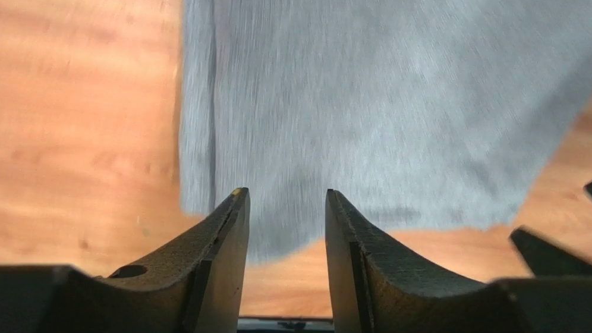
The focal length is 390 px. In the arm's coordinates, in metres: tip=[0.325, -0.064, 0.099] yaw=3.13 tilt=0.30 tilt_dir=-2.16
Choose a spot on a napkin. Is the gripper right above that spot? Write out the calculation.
Napkin: pixel (403, 66)
Going straight down, the gripper lands at: (263, 91)
Error right in the image ~ 0.084 m
Error up in the image ~ 0.011 m
Image right, in the arm's axes = (cos(yaw), sin(yaw)) = (cos(3.13), sin(3.13)) = (-1.000, 0.012)
Image up, in the arm's axes = (-sin(yaw), cos(yaw)) = (-0.012, -1.000)
Move = error right * image right + error up * image up = 0.084 * (-1.000, 0.012) + 0.011 * (-0.012, -1.000) = (-0.084, -0.010) m
Goal = tip + move = (0.325, -0.064) + (-0.084, -0.010) = (0.241, -0.074) m
Length of the move = sqrt((-0.084)**2 + (-0.010)**2) = 0.085 m
Lined up (within 0.02 m)? 0.085 >= 0.02, so no
